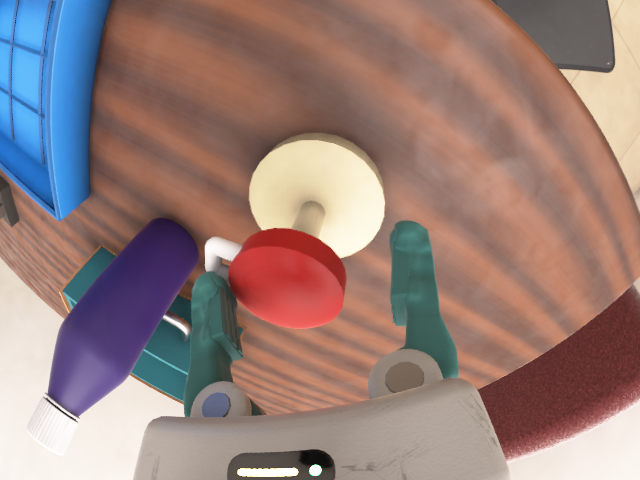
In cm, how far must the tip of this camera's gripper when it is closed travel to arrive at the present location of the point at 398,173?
9.6

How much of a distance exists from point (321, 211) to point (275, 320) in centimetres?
7.0

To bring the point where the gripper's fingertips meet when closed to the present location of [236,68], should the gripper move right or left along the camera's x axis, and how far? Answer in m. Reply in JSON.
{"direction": "left", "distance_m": 0.047}

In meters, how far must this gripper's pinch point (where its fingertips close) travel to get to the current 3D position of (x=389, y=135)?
0.099

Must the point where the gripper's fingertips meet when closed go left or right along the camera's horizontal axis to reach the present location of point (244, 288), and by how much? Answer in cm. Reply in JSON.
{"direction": "left", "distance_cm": 2.6}

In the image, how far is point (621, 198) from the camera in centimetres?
13.8

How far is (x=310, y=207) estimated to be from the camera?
160mm

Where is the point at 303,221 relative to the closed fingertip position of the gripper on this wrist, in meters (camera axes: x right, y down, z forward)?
(-0.003, -0.021, 0.026)

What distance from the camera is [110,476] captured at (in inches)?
32.14

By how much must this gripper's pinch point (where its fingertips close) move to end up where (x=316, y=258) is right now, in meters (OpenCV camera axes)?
(0.004, -0.005, -0.018)

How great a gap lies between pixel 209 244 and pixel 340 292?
0.193 ft

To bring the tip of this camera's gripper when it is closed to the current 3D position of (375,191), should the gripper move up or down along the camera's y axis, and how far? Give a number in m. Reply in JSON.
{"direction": "up", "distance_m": 0.040}

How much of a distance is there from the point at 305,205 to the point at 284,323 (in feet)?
0.233

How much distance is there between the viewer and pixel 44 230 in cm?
30.7

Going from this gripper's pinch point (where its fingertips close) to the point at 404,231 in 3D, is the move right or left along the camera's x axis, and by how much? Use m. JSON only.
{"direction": "right", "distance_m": 0.038}

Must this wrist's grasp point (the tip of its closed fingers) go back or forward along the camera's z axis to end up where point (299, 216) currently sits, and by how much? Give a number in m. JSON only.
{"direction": "forward", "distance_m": 0.032}

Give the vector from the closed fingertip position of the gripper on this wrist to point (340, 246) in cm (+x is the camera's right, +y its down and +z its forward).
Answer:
(1.9, -0.7, 6.1)

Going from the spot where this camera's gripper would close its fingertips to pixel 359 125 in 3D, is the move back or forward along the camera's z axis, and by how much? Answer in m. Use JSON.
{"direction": "forward", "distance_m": 0.039}

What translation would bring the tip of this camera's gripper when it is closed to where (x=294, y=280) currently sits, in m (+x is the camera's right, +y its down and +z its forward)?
(-0.004, 0.004, -0.018)

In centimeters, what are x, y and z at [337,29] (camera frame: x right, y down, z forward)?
(1.0, -12.0, 12.7)
